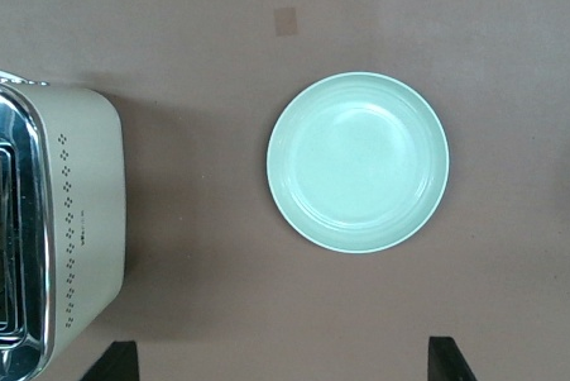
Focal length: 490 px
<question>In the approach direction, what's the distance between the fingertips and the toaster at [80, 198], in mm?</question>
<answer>Still 265 mm.</answer>
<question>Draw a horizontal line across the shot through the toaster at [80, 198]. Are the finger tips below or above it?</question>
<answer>The finger tips appear below the toaster at [80, 198] in the shot.</answer>
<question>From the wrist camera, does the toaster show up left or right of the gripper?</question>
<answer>Left, as far as I can tell.</answer>
